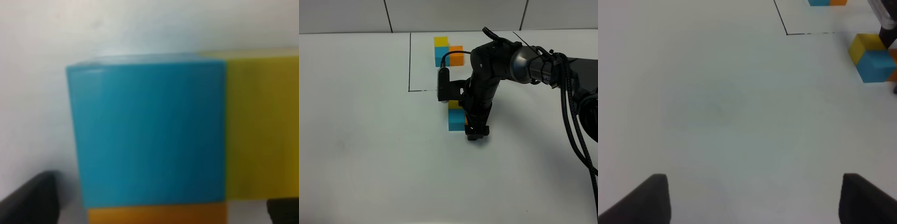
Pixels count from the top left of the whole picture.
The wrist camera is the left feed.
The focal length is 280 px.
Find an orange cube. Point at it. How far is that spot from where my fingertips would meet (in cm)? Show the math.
Where the fingertips would meet: pixel (159, 186), depth ≈ 12.0 cm
Orange cube: pixel (156, 215), depth ≈ 7.9 cm
Forward = object depth − fingertip depth = 7.9 − 12.0 = -4.1 cm
Right of the fingertips ≈ -0.2 cm
Down from the fingertips ≈ -0.2 cm
Straight-line distance = √(forward² + right² + down²) = √((-4.1)² + (-0.2)² + (-0.2)²) = 4.1 cm
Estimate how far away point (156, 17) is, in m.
0.106
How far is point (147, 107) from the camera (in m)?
0.069
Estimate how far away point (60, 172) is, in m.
0.120
